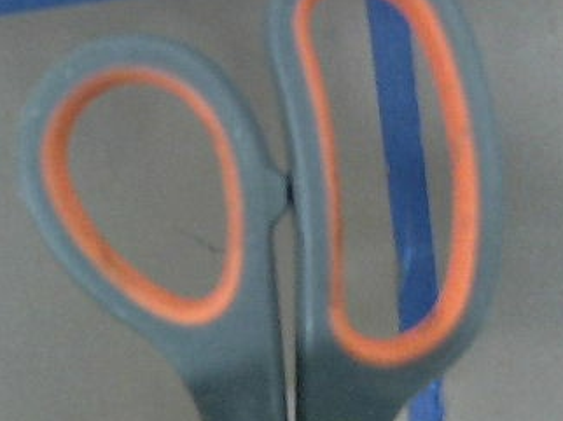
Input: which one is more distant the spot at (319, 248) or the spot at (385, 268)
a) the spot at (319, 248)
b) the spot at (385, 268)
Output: b) the spot at (385, 268)
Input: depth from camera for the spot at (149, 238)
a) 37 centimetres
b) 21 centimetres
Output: b) 21 centimetres
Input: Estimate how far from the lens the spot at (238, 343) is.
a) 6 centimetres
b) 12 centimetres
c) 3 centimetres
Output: b) 12 centimetres
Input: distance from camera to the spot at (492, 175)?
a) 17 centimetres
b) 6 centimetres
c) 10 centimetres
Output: a) 17 centimetres
